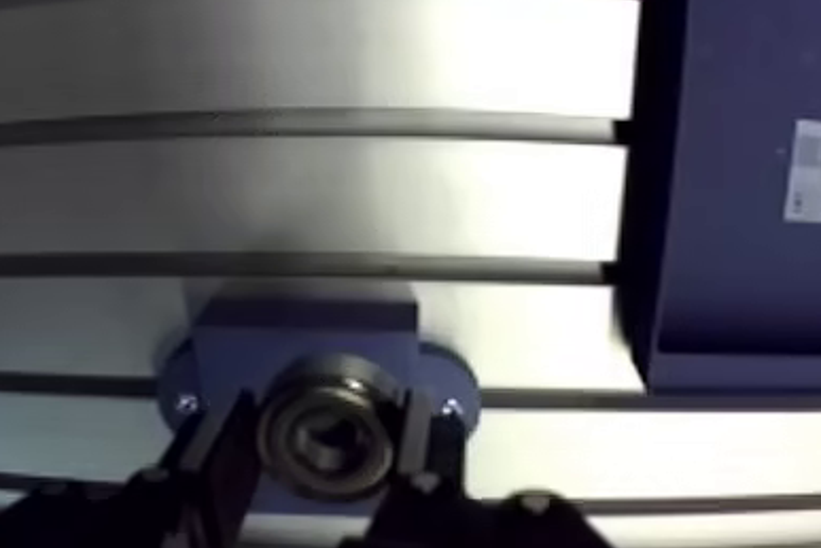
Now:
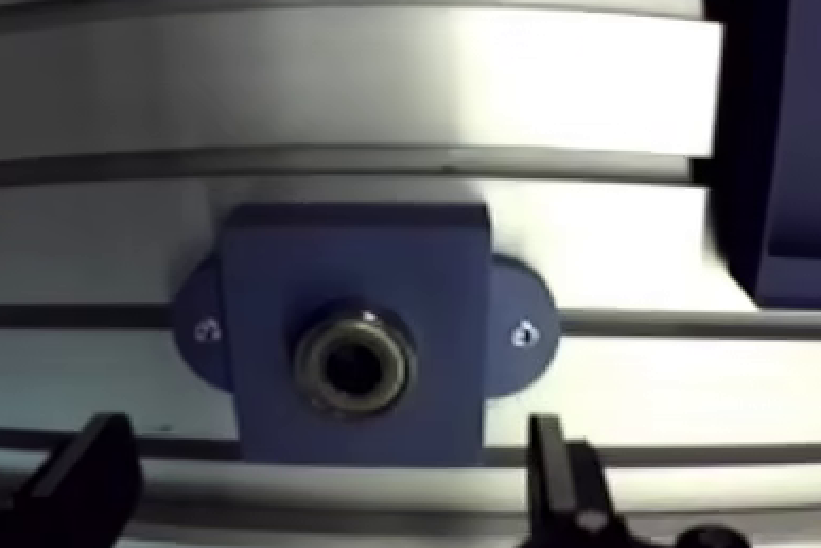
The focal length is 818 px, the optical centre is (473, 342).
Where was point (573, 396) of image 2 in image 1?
[494, 458]
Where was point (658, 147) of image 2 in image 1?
[570, 254]
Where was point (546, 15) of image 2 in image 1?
[471, 143]
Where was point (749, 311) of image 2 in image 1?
[645, 394]
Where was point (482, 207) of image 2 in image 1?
[414, 306]
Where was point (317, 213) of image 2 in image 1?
[277, 311]
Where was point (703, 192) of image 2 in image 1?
[610, 290]
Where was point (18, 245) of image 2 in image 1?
[23, 323]
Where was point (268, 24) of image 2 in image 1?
[234, 148]
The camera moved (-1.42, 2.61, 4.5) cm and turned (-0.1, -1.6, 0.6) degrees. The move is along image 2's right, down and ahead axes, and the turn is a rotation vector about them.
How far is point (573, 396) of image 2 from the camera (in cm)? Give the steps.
Same point in image 1: (494, 458)
Lens distortion: small
Without the rotation = (494, 458) rotated by (0.1, 1.6, -0.6) degrees = (518, 456)
Parallax in y = 456 - 396 = 60 px
Pixels from centre = 456 - 342 = 114 px
Depth = (focal length * move down - pixels from centre * move ahead) / parallax = (818 * 2.61 - 114 * 4.5) / 60 = (2134.98 - 513) / 60 = 1621.98 / 60 = 27.0 cm
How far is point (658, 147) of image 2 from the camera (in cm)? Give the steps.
Same point in image 1: (570, 254)
Lens distortion: too large to triangulate
Depth by eye ≈ 22.9 cm
